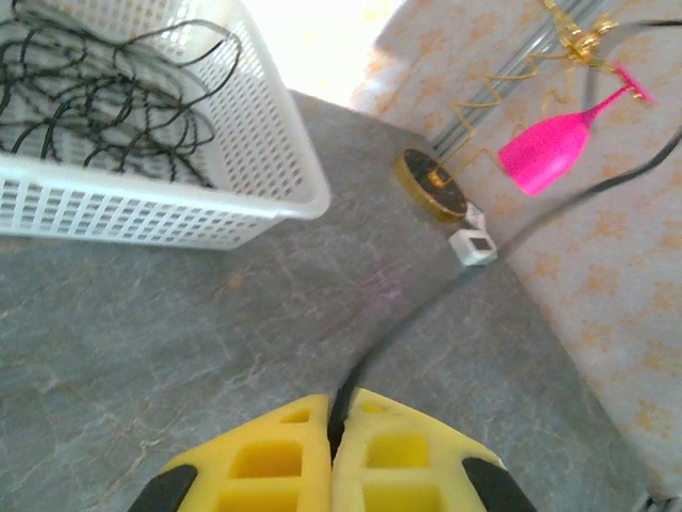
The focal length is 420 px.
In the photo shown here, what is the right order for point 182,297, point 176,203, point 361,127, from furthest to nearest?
point 361,127 > point 182,297 > point 176,203

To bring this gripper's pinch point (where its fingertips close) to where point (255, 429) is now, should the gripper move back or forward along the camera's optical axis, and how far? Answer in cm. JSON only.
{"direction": "back", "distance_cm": 2.1}

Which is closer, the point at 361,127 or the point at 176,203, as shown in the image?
the point at 176,203

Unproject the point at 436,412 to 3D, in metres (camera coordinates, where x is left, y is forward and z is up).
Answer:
(-0.102, 0.425, -0.158)

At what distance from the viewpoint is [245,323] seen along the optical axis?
0.354m

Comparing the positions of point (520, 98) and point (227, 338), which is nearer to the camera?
point (227, 338)

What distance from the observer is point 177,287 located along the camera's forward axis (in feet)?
1.104

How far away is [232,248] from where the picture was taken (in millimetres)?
375

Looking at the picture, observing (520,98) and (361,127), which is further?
(520,98)

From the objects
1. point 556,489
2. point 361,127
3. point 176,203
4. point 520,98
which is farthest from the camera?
point 520,98

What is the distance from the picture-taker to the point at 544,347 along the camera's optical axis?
25.39 inches

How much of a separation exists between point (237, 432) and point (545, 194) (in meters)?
0.822

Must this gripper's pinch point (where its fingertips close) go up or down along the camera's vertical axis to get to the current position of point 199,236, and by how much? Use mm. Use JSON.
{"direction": "up", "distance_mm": 51}

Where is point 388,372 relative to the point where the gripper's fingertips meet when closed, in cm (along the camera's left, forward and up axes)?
(-5.1, 32.6, -8.1)

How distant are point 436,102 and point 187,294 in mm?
673

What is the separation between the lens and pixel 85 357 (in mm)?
268

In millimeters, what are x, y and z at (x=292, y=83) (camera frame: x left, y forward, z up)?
(69, 661, 274)

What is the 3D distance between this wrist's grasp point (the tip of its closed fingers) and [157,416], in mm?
225

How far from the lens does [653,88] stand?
0.652 meters

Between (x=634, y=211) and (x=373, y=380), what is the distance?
1.811 ft

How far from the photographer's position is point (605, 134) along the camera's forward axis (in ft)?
2.296

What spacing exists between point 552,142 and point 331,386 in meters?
0.416

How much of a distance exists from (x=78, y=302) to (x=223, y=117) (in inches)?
9.91

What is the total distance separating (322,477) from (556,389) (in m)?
0.639

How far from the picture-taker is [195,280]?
0.351 m

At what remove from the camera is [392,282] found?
51.2cm

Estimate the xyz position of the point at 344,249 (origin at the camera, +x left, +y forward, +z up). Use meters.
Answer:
(-0.010, 0.496, 0.009)
